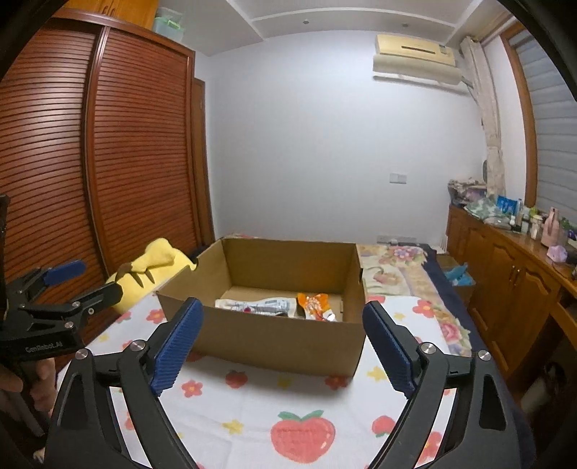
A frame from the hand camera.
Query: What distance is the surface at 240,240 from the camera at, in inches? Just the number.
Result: 19.2
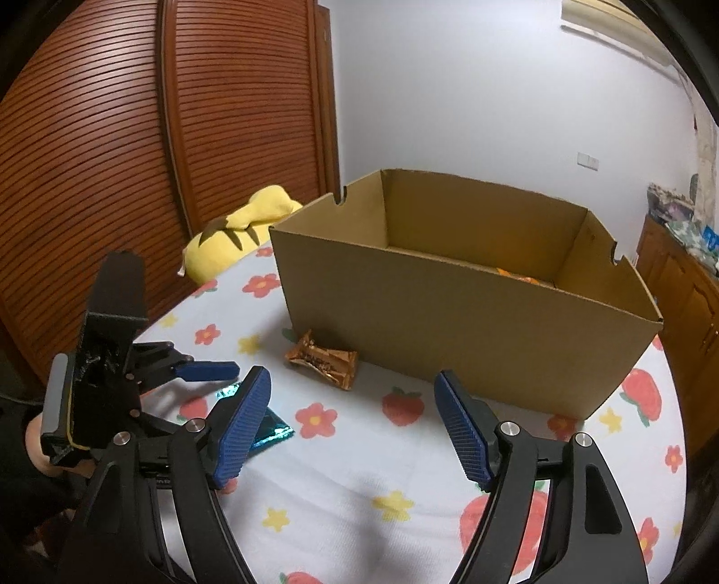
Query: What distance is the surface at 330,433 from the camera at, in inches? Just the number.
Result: 7.6
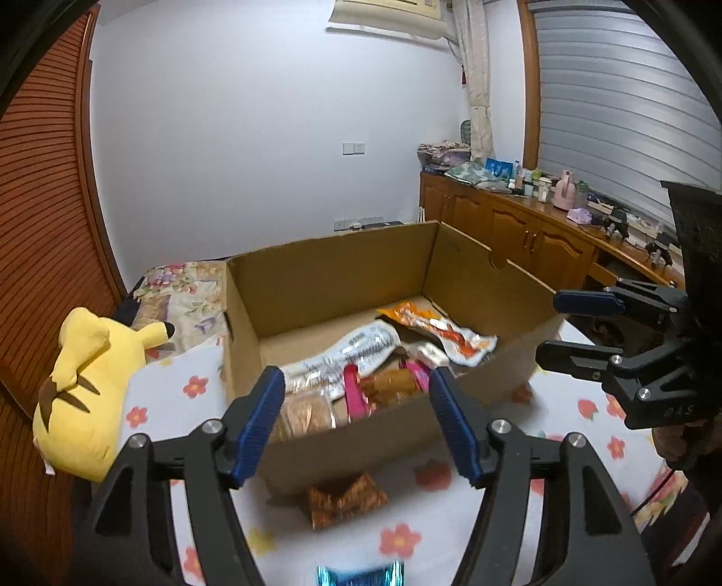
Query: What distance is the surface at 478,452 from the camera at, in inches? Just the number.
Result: 2.6
